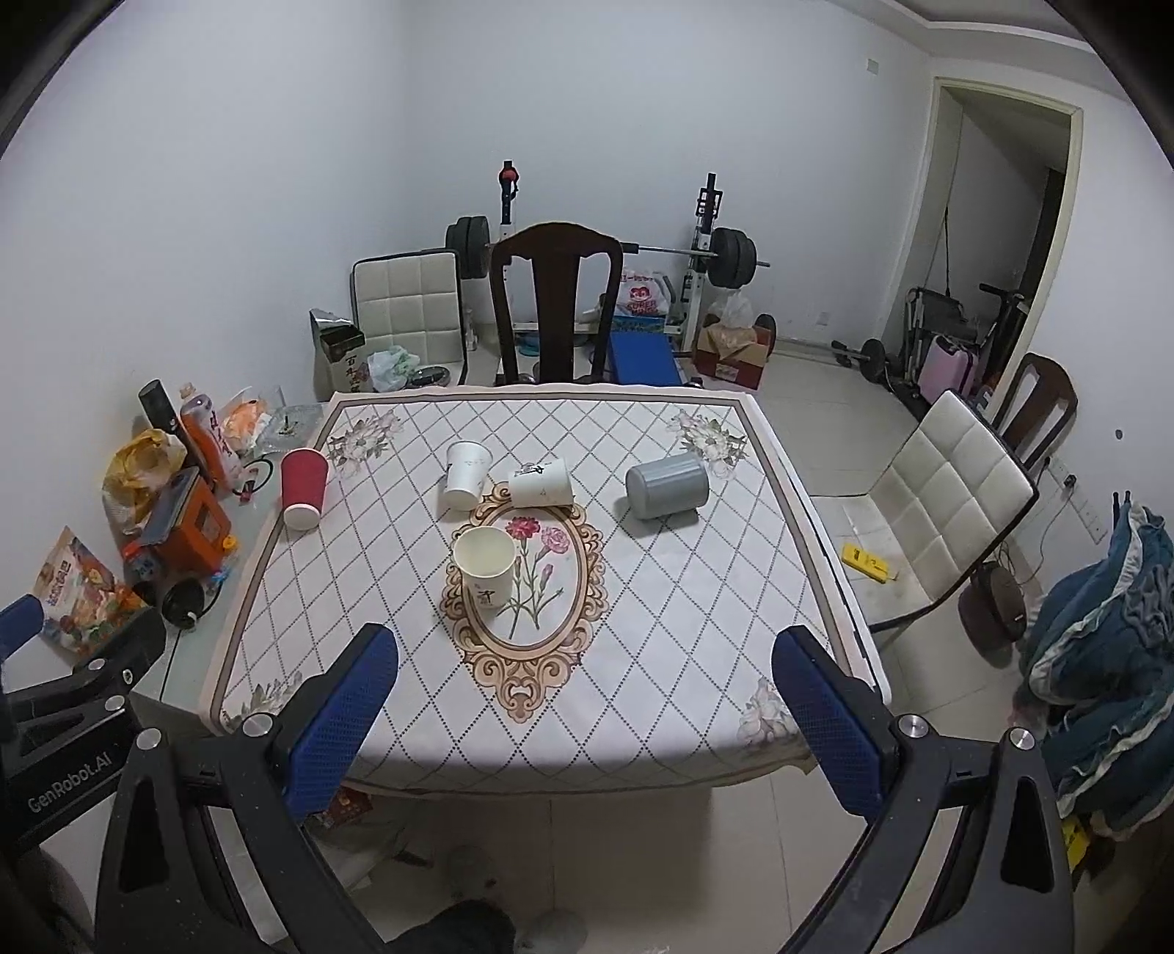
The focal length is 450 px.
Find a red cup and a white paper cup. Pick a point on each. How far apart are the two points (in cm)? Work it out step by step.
Red cup: pixel (303, 468), depth ≈ 63.8 cm
White paper cup: pixel (483, 551), depth ≈ 53.3 cm
Offset across the image ≈ 35.6 cm
Depth offset = 63.8 - 53.3 = 10.5 cm
Distance = √(offset across the image² + depth offset²) = √(35.6² + 10.5²) = 37.1 cm
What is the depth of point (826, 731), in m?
0.082
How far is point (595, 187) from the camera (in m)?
2.000
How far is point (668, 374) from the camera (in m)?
1.975
